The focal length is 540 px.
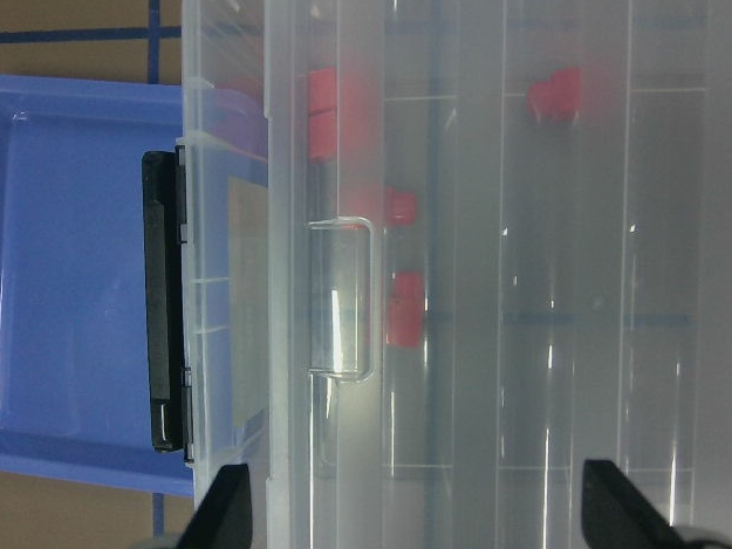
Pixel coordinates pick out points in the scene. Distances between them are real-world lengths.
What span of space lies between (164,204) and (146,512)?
302mm

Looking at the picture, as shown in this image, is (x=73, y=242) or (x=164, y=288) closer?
(x=164, y=288)

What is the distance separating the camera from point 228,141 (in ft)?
1.017

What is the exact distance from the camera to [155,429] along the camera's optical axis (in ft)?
1.034

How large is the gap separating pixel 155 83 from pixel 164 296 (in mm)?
233

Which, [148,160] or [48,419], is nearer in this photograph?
[148,160]

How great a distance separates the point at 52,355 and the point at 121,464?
113mm

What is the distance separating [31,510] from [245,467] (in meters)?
0.456

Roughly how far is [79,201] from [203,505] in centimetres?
41.4

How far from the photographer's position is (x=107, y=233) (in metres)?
0.462

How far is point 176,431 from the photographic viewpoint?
312 millimetres

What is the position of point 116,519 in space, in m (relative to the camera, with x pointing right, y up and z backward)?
(-0.217, -0.213, -0.471)

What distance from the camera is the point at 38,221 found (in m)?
0.468

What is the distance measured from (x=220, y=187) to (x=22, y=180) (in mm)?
274

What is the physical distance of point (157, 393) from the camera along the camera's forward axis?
0.314 m

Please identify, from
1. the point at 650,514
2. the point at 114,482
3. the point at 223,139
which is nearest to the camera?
the point at 650,514

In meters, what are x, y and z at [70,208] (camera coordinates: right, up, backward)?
(-0.251, 0.056, -0.465)

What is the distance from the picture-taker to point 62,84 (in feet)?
1.436

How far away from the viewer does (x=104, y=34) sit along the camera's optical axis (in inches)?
17.98

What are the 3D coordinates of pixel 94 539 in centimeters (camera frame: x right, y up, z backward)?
(-23.8, -23.2, -47.4)

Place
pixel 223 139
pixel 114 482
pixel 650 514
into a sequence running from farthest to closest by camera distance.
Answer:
1. pixel 114 482
2. pixel 223 139
3. pixel 650 514

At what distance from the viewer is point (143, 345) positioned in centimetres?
46.1
